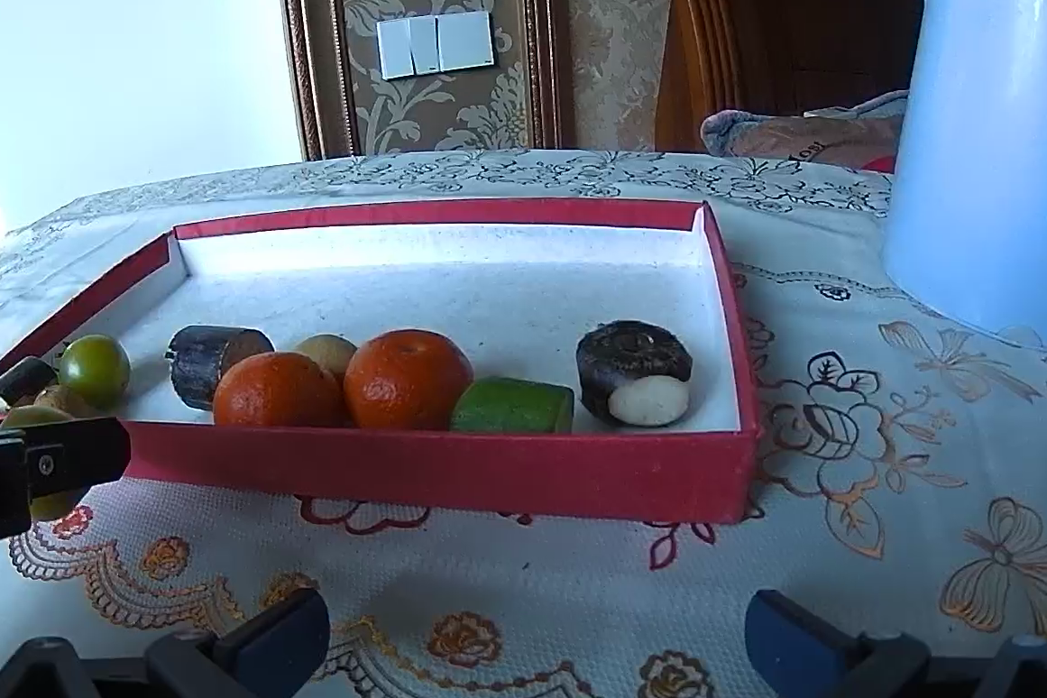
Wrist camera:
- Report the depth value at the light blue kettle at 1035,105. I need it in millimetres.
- Roughly 215 millimetres from the viewpoint.
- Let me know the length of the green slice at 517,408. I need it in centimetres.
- My estimate is 3.3 centimetres.
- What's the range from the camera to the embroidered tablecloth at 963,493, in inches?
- Maybe 7.3 inches.
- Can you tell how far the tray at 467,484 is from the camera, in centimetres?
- Around 18.6 centimetres.
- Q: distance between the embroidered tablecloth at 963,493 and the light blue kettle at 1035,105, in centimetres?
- Close to 19.2 centimetres.
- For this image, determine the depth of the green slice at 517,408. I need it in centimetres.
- The camera is 18.4 centimetres from the green slice at 517,408.
